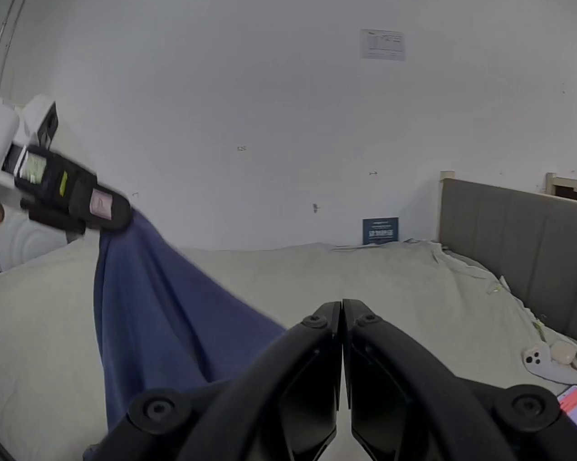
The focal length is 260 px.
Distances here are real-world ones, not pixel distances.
pixel (502, 131) distance from pixel (364, 206) - 890 mm
pixel (305, 144) observed depth - 1124 mm
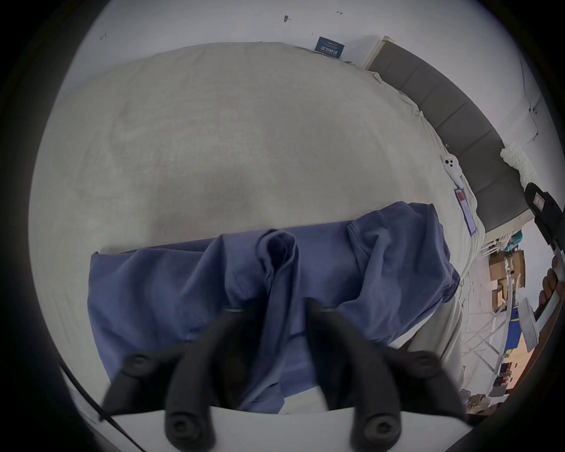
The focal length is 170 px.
pixel (311, 126) distance from pixel (303, 210) - 154 mm
pixel (311, 126) observed depth - 233 mm
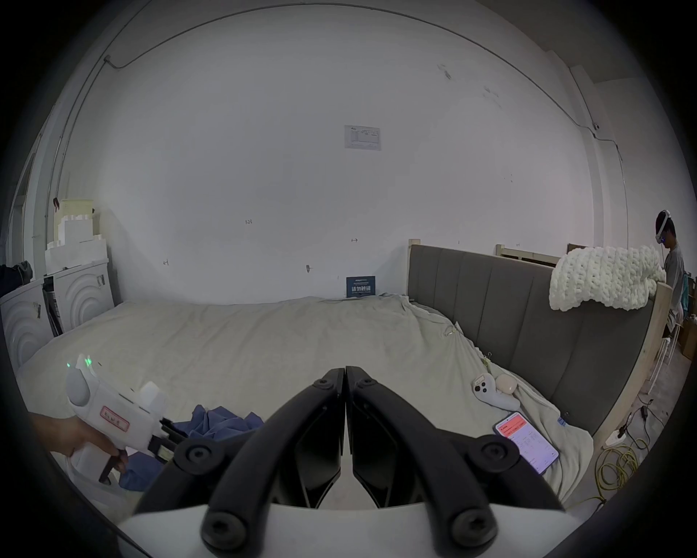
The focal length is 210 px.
pixel (480, 343) distance from pixel (453, 241) - 927 mm
pixel (393, 176) observed depth - 1144 mm
